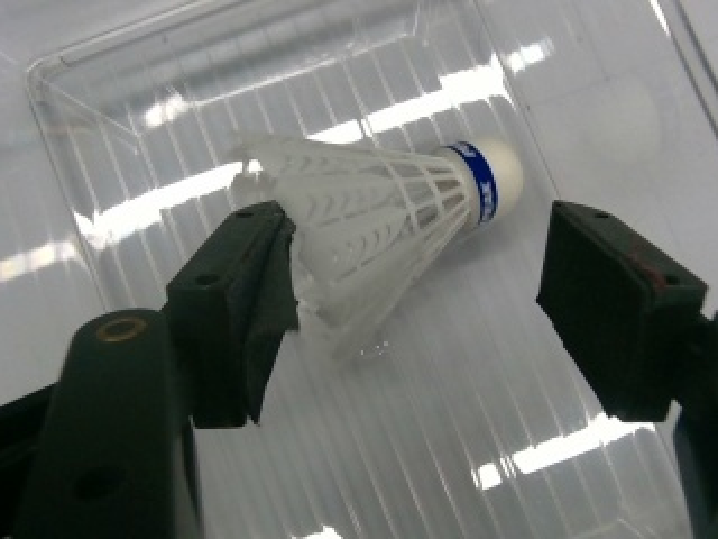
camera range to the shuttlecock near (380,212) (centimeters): 11
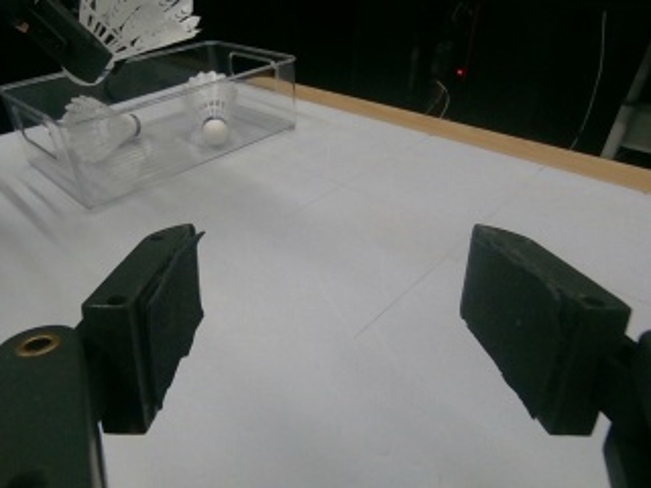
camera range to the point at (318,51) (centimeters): 131
